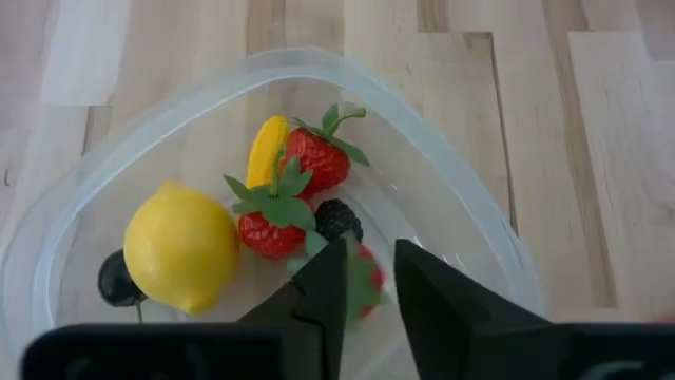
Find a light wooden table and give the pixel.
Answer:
[591,137]

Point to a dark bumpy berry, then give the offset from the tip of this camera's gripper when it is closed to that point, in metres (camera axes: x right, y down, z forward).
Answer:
(338, 220), offset (-0.011, -0.007, 0.040)

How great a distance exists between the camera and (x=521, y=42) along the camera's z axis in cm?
19.8

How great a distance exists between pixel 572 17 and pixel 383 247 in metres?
0.180

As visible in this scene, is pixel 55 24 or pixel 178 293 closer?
pixel 178 293

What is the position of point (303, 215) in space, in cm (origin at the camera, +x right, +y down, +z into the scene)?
(-1.5, 0.9, 13.6)

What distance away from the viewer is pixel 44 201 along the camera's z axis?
0.590ft

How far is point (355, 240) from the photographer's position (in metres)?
0.152

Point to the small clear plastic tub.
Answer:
(463,201)

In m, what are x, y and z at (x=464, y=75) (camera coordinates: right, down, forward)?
(0.071, -0.067, 0.194)

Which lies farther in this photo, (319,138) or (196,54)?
(196,54)

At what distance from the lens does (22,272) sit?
0.558ft

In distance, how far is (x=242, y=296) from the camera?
0.163 m

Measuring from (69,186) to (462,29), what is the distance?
238 millimetres

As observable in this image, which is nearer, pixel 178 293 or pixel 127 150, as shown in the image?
pixel 178 293

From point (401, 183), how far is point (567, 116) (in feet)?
0.330

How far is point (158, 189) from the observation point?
0.590 feet

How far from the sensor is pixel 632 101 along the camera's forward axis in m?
0.188

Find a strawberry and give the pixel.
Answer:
(367,287)

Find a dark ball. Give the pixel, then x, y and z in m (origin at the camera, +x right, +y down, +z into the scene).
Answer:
(119,279), at (-0.095, 0.037, 0.146)

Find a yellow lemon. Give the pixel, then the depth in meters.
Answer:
(181, 246), 0.126 meters

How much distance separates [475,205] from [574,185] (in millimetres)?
54

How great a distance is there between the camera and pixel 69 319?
0.164 m
